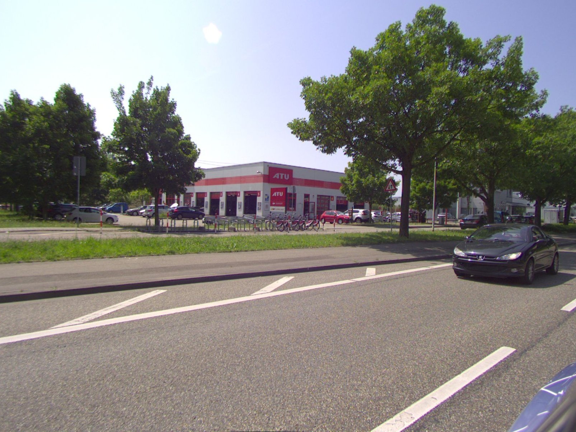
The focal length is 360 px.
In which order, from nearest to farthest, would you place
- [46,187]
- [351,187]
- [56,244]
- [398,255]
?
[56,244]
[398,255]
[46,187]
[351,187]

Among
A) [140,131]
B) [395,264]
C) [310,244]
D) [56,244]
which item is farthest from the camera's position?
[140,131]

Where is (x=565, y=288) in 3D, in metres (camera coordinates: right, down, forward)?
(5.88, 1.47, 8.01)

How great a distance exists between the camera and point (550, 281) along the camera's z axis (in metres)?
8.88

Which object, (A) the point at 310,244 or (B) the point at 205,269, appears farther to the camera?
(A) the point at 310,244

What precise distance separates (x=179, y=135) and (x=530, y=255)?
1865 cm

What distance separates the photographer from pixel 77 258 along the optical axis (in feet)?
29.7

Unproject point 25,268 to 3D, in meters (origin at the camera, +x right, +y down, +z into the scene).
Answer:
(-5.88, 1.12, 7.66)

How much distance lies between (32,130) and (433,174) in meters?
26.9

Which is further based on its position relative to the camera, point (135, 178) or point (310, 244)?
point (135, 178)

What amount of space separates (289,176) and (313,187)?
501cm

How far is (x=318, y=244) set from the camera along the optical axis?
561 inches

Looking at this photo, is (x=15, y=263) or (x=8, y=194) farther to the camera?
(x=8, y=194)

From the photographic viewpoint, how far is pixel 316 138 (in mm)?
17356

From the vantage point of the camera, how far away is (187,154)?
2058 cm

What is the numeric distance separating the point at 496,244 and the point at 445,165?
51.8 ft

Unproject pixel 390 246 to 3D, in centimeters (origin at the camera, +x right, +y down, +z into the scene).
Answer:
(422, 123, 1509)

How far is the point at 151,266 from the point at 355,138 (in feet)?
49.0

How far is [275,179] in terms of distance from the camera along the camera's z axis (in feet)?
150

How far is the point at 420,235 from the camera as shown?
63.9 feet

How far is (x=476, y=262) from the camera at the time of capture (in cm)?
901

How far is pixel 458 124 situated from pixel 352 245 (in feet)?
26.7

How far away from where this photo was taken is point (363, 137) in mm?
18587
